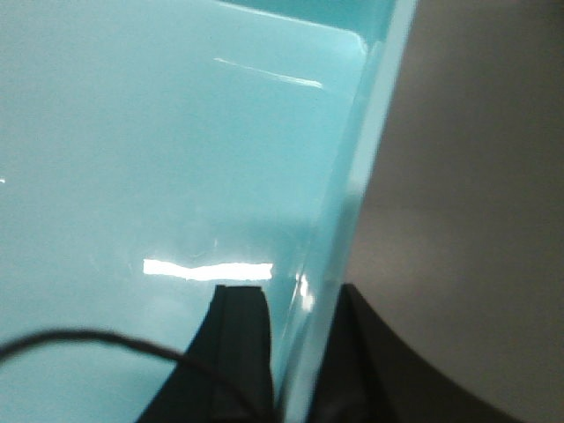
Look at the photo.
Tell me if point column 43, row 40 is beyond 9 centimeters from the camera. True or false?
true

Compute the depth of point column 248, row 92 in camera coordinates. Tell me briefly.
Maybe 19.1 centimeters.

Judging from the image, how far is point column 294, row 112 from point column 117, row 363? Tell me briefly.
It's about 13.0 centimeters.

What's the spatial distance between point column 43, row 40 and point column 80, row 71? Tell me briefly.
My estimate is 2.6 centimeters.

